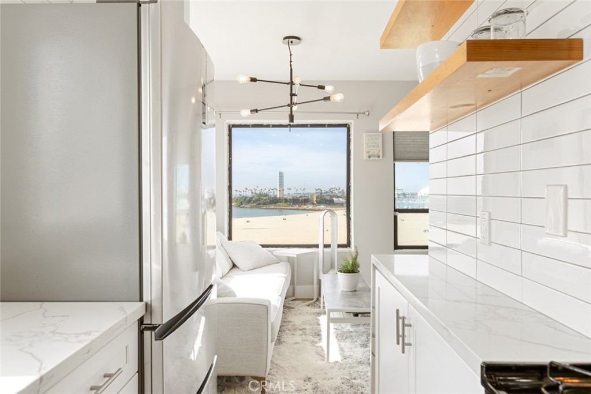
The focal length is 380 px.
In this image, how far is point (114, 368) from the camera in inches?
42.8

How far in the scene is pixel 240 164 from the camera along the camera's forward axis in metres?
4.93

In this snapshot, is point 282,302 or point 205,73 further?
point 282,302

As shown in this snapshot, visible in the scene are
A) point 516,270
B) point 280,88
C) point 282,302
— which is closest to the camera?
point 516,270

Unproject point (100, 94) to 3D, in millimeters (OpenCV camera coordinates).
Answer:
(-655, -344, 1263)

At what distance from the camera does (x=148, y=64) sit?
1.26 m

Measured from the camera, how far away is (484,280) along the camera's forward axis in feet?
4.40

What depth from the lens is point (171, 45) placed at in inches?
51.4

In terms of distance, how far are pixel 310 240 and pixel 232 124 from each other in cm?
181

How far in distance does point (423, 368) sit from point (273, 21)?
2.74 meters

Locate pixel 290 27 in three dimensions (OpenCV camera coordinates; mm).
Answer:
(-41, -1401, 3111)

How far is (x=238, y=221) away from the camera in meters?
4.96

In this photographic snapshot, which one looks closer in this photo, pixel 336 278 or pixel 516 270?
pixel 516 270

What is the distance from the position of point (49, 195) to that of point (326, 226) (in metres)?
3.91

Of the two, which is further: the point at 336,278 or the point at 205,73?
the point at 336,278

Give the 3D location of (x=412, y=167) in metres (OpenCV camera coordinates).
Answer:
(1.51, -0.39, 4.85)

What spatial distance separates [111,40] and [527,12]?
4.30 ft

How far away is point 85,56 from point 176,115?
13.3 inches

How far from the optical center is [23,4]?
1246 mm

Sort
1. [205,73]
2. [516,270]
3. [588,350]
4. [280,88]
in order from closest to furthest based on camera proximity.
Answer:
[588,350] < [516,270] < [205,73] < [280,88]

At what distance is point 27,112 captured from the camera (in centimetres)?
125

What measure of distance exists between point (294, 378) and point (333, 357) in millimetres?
442

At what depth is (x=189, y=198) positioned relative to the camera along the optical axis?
56.6 inches
